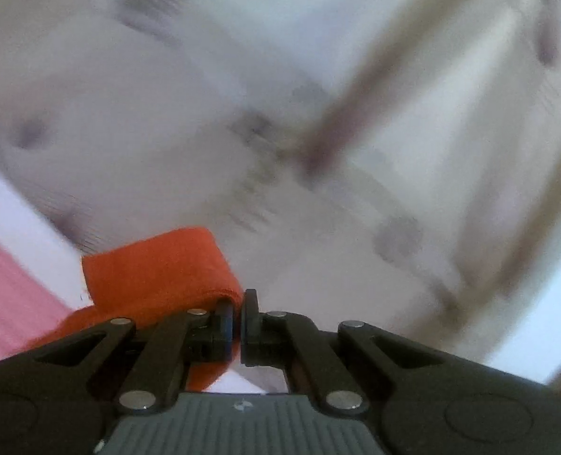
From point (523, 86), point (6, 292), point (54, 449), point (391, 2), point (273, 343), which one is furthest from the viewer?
point (523, 86)

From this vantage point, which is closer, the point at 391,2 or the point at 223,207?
the point at 391,2

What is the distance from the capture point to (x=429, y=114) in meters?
0.41

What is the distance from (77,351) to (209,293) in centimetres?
5.2

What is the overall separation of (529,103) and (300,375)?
57.7 cm

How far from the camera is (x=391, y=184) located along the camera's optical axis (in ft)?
1.49

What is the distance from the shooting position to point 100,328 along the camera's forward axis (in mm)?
83

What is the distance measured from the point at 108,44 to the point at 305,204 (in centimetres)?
32.5

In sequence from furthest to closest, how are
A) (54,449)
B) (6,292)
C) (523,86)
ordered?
(523,86) > (6,292) > (54,449)

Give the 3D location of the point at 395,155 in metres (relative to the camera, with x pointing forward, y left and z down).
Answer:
(0.436, -0.151, -0.091)

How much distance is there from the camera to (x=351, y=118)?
39.3 cm

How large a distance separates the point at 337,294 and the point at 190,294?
0.44m

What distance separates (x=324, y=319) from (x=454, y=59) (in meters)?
0.42

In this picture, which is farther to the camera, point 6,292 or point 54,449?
point 6,292

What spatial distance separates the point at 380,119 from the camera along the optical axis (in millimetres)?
389

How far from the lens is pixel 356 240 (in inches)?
19.28

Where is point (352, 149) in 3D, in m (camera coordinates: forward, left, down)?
(0.419, -0.089, -0.094)

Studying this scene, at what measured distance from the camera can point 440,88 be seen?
0.39m

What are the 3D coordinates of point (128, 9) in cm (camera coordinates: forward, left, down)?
(33.4, 17.5, -26.1)

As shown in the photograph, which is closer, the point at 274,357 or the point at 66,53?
the point at 274,357

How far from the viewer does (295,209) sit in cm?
45.7

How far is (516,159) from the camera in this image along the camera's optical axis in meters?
0.46

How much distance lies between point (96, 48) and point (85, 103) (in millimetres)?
74
